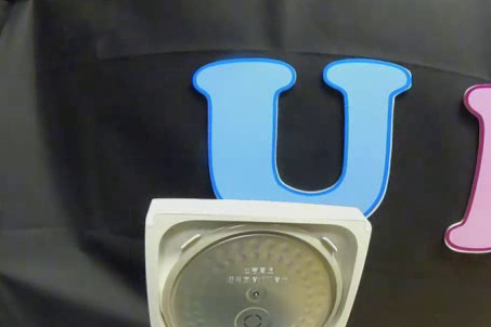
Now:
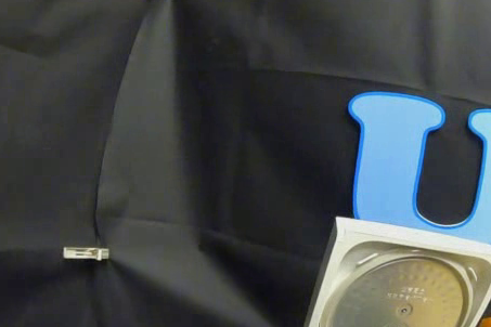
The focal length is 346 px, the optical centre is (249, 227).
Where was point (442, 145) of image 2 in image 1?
[297, 105]
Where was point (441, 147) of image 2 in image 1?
[296, 108]
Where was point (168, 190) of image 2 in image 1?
[39, 194]
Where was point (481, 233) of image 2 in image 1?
[356, 195]
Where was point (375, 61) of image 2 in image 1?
[219, 29]
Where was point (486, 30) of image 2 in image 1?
out of view
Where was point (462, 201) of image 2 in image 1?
[329, 163]
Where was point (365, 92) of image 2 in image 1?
[210, 63]
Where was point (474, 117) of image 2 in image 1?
[329, 70]
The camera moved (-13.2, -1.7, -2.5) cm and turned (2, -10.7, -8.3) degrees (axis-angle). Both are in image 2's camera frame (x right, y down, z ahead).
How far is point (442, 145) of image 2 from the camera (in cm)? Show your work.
Same point in image 1: (297, 105)
Lens distortion: too large to triangulate
Depth by eye ≈ 50.8 cm
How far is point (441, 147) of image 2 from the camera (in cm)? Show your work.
Same point in image 1: (296, 108)
Lens distortion: too large to triangulate
Depth by eye ≈ 51.1 cm
